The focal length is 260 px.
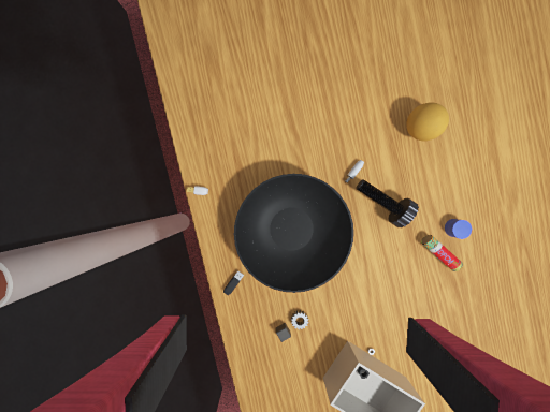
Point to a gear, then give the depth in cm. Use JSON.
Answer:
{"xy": [295, 317], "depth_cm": 42.8}

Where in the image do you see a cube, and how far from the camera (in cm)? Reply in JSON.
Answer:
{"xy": [283, 332], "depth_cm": 42.2}

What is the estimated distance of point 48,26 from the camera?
0.70 m

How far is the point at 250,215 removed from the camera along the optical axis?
1.337ft

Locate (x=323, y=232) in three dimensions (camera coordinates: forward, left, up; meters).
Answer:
(0.425, -0.081, -0.044)

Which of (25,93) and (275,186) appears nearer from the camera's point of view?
(275,186)

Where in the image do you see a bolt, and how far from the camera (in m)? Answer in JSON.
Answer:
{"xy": [399, 210], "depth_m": 0.401}

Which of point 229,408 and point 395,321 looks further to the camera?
point 229,408

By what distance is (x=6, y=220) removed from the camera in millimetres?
476

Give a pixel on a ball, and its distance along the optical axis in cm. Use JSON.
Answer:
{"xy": [428, 121], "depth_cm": 37.3}

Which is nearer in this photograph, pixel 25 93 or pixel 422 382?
pixel 422 382

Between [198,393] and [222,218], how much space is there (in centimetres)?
101.7

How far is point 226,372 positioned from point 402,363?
1.18m

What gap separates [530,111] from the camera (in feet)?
1.40

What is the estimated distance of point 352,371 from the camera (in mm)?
387

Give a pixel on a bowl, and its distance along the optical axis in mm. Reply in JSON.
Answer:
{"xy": [293, 233], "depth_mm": 429}

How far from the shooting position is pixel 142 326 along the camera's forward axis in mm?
800

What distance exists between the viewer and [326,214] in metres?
0.42

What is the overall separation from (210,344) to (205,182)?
1185 mm

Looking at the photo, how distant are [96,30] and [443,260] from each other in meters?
1.28

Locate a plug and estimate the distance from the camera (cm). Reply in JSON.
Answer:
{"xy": [233, 283], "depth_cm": 42.7}

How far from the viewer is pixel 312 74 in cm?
42.0

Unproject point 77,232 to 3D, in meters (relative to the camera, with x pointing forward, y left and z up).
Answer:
(0.634, 0.489, -0.065)
